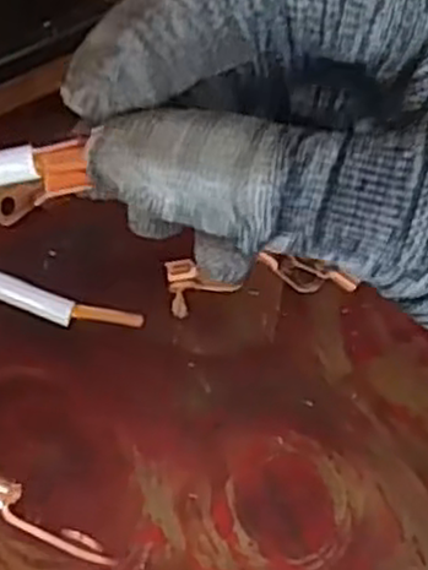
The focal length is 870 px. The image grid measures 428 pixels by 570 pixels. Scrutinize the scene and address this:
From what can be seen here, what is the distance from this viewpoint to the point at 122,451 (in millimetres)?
277

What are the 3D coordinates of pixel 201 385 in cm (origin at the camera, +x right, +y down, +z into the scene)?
(-0.4, 3.2, 27.8)

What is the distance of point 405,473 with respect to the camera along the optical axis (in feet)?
0.870

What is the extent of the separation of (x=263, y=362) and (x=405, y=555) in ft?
0.247

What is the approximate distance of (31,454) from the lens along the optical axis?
0.282 m

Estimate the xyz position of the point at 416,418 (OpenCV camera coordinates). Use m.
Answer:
(0.064, 0.042, 0.268)

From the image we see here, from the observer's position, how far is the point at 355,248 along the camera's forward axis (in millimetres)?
155

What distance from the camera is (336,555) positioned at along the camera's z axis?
26.2 centimetres

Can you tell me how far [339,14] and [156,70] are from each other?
3.2cm

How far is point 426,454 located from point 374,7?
156 mm

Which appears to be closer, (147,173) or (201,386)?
(147,173)

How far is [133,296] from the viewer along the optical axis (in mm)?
286

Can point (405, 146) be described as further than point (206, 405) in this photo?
No

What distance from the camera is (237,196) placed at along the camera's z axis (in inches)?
5.96

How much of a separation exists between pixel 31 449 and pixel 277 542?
0.084 meters

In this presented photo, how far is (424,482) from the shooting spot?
0.264 meters

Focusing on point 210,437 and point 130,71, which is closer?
point 130,71

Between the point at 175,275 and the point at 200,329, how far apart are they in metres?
0.019

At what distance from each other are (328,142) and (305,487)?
0.144m

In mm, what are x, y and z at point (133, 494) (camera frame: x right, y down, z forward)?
(-26, 66, 274)

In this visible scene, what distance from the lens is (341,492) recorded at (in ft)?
0.873
